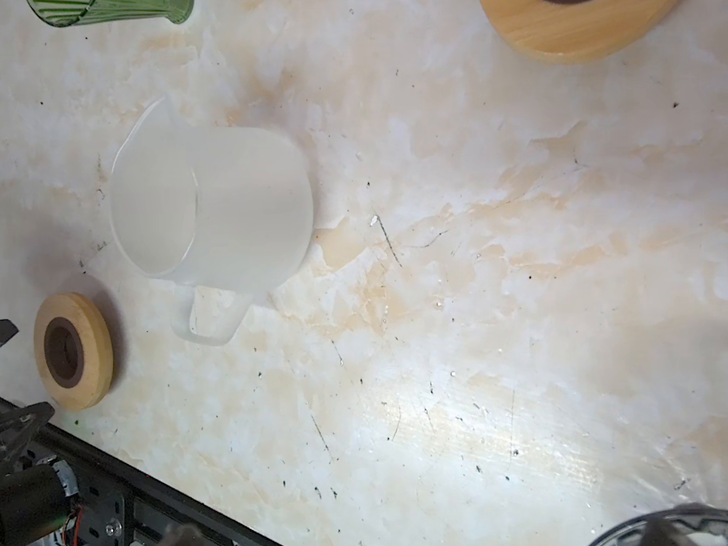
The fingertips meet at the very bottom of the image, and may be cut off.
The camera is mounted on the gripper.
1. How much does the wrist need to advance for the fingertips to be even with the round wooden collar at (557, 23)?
6.6 inches.
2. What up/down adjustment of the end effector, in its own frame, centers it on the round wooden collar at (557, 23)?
Up by 3.9 inches.
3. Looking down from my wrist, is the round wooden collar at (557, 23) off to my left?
No.
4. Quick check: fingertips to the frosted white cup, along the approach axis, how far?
6.8 inches.
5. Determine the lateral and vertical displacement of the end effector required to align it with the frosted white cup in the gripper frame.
Left by 4.3 inches / up by 0.7 inches.
